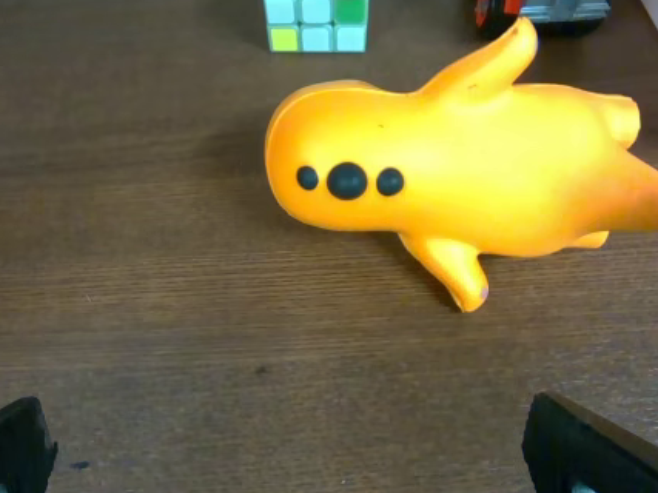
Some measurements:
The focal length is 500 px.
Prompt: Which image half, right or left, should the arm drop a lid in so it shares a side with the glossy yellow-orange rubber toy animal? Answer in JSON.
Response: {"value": "right"}

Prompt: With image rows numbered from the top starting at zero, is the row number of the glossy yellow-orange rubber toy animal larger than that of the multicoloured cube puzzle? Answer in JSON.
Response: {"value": "yes"}

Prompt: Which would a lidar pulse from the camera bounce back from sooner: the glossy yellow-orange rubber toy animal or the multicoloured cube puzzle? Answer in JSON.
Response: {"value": "the glossy yellow-orange rubber toy animal"}

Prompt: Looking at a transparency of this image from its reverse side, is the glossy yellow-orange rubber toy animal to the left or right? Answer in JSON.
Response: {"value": "left"}

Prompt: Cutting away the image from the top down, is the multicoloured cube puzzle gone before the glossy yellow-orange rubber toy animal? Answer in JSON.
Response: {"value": "yes"}

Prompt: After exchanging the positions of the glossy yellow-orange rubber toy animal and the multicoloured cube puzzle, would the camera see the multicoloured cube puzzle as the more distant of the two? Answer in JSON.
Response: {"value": "no"}

